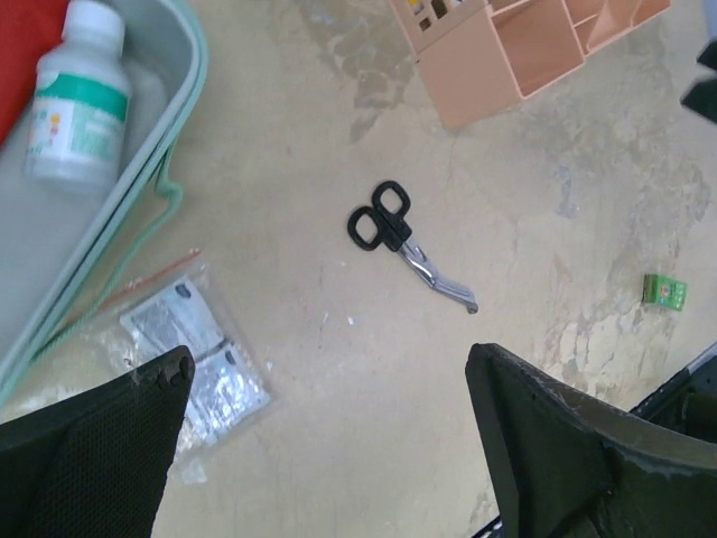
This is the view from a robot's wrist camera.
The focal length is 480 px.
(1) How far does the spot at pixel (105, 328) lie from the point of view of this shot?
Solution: around 29.6 centimetres
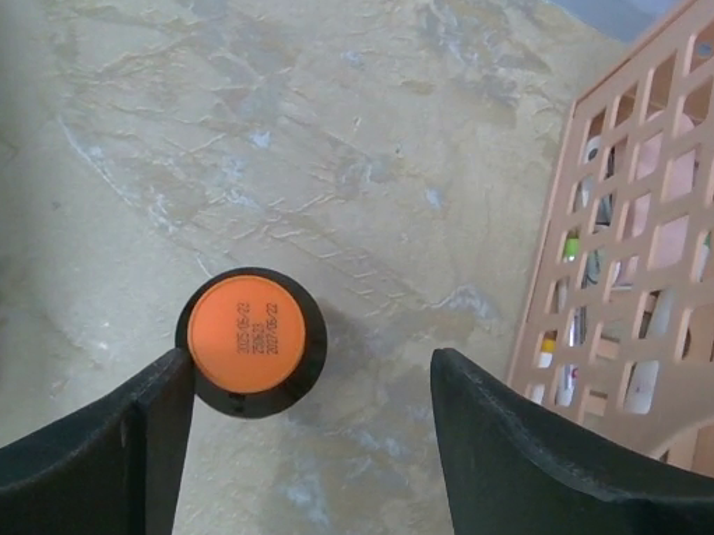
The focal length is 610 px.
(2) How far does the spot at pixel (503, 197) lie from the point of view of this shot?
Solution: around 26.4 centimetres
